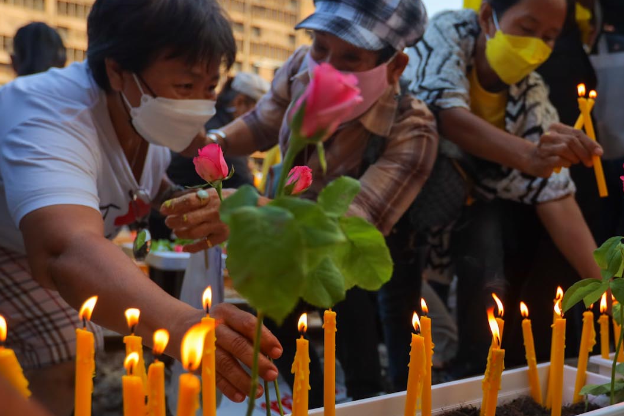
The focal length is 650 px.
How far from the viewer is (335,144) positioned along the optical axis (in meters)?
1.68

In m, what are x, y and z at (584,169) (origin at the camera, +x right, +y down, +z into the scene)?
(0.87, -0.12, 2.00)

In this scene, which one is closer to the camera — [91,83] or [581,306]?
[91,83]

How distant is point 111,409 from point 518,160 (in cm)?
150

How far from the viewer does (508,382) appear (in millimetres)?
1118

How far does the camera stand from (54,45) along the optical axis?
2.95 metres

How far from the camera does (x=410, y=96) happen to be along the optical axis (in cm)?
172

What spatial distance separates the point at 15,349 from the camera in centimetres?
141

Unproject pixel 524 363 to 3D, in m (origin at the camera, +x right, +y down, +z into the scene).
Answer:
(0.66, 0.48, 1.93)

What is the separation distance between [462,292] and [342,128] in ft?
2.09

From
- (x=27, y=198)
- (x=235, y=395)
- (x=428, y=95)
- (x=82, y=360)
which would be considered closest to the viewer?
(x=82, y=360)

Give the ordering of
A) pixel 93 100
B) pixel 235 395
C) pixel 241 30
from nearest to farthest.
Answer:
1. pixel 235 395
2. pixel 93 100
3. pixel 241 30

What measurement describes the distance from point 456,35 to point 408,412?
1273mm

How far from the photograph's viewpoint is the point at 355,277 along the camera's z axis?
0.63 meters

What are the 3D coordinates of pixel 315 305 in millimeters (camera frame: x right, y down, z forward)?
(5, 88, 583)

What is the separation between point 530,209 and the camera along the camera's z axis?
1906 millimetres

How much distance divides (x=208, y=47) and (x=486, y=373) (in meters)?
0.85

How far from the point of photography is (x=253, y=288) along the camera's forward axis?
47 cm

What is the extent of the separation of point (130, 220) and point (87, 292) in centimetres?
55

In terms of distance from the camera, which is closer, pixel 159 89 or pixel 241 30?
pixel 159 89

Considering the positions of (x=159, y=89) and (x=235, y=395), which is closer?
(x=235, y=395)

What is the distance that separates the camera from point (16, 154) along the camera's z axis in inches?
48.2

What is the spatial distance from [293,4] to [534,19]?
104 feet
